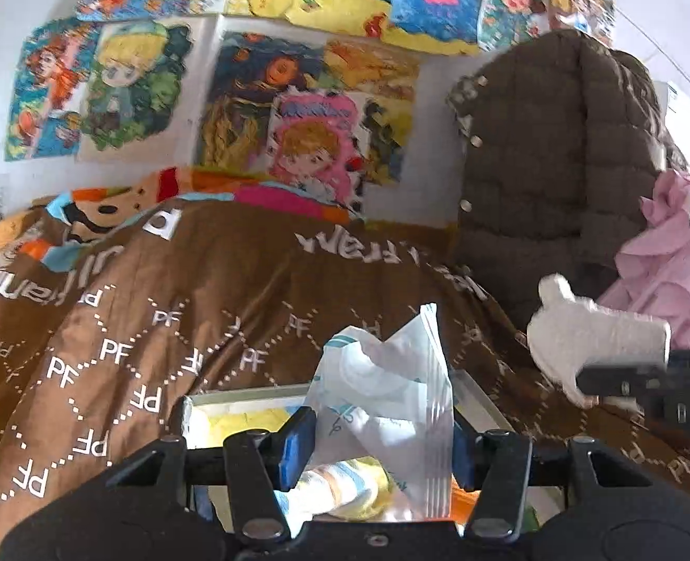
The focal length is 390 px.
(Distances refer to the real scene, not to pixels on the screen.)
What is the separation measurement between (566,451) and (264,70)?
98.9 centimetres

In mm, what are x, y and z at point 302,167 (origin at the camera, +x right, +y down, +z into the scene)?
(-109, -283, 948)

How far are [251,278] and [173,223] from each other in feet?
0.513

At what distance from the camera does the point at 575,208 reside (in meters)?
0.637

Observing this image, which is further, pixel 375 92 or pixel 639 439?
pixel 375 92

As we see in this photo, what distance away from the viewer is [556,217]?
664mm

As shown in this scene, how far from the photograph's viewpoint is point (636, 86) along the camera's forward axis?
1.807ft

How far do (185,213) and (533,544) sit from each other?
597mm

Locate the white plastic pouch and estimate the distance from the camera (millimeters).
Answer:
(392, 396), 129 millimeters

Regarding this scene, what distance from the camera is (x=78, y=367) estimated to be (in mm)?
312

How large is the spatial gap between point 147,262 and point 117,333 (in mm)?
116

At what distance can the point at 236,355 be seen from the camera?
1.441ft

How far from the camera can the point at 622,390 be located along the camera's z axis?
0.160 metres

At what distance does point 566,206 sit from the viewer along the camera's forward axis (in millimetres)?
648

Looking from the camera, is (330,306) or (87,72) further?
(87,72)

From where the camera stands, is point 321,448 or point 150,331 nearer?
point 321,448

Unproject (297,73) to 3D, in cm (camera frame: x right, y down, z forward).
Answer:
(-12.7, -51.6, 87.4)

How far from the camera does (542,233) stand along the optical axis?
0.689 metres
